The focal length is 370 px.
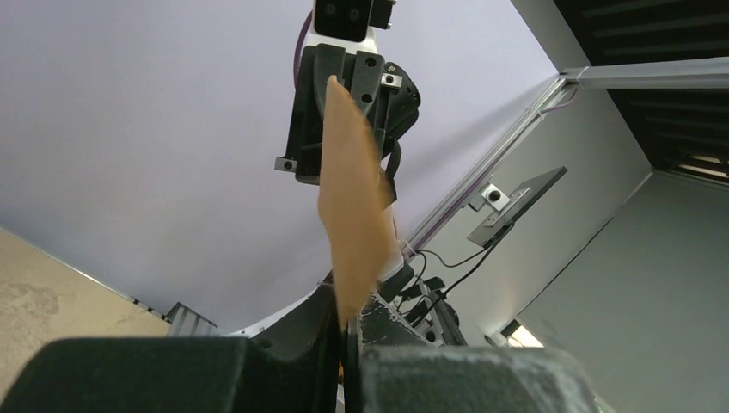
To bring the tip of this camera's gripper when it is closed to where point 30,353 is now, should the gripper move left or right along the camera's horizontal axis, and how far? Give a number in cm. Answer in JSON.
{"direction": "left", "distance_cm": 44.3}

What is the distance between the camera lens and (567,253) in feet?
9.723

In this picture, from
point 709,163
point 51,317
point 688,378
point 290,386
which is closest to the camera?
point 290,386

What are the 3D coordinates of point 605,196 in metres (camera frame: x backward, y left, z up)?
(-2.876, -1.848, 0.105)

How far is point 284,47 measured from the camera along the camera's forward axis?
2.171 ft

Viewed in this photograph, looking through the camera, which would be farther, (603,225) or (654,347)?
(603,225)

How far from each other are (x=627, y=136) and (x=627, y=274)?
3.396ft

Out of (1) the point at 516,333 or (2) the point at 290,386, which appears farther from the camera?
(1) the point at 516,333

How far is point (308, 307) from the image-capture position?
10.0 centimetres

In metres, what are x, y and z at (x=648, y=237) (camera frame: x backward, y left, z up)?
(-2.618, -1.995, -0.193)

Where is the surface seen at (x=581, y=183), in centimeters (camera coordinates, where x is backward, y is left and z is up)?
(-278.6, -160.5, 20.0)

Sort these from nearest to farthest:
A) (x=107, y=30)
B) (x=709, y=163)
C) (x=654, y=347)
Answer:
(x=107, y=30)
(x=654, y=347)
(x=709, y=163)

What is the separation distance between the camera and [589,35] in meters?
2.293

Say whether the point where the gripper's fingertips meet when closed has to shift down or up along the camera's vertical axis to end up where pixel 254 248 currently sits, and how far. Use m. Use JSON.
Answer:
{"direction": "down", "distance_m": 0.054}

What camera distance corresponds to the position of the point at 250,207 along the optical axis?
0.740 metres

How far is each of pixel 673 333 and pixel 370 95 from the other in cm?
274.4

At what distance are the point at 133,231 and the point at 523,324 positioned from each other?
288.4 centimetres

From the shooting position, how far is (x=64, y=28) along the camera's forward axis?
58.1 cm

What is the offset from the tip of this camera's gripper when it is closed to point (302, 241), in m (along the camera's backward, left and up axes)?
(-0.640, 0.137, -0.042)

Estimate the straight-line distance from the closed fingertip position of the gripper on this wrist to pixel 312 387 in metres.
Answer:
0.089

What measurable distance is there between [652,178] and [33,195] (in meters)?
3.609

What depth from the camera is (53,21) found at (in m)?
0.576

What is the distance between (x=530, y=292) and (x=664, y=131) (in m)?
1.513

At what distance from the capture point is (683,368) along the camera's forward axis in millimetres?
2036

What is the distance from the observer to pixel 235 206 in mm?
733

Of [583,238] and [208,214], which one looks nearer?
[208,214]

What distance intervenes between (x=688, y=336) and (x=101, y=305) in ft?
9.158
